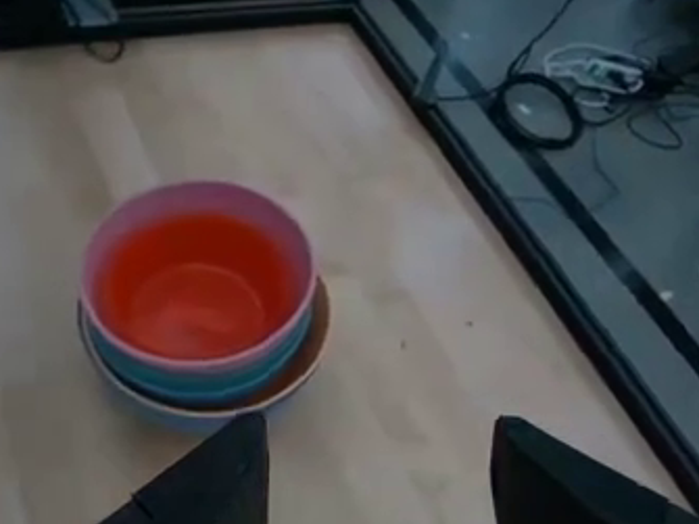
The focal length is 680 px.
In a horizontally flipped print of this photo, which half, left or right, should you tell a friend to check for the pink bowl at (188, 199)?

right

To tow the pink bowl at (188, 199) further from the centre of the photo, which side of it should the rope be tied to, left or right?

left

